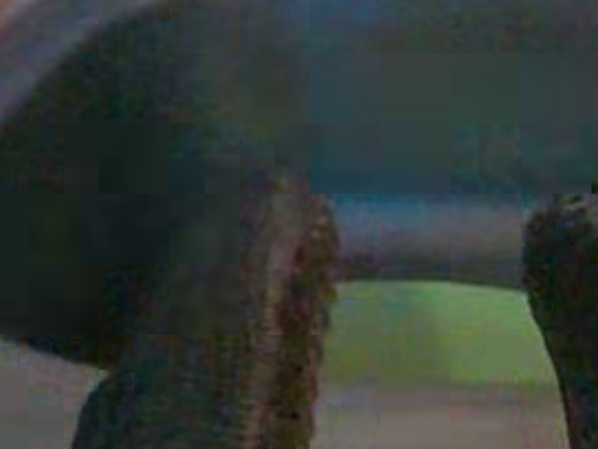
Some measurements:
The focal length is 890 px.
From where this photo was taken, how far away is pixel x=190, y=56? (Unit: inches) Approximately 18.9 inches
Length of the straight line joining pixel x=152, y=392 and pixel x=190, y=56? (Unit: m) Approximately 0.429 meters
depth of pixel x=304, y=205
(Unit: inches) Approximately 3.6 inches
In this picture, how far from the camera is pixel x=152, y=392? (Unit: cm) Approximately 6.8 centimeters
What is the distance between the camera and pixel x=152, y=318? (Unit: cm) Approximately 7.5 centimeters
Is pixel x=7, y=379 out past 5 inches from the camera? Yes
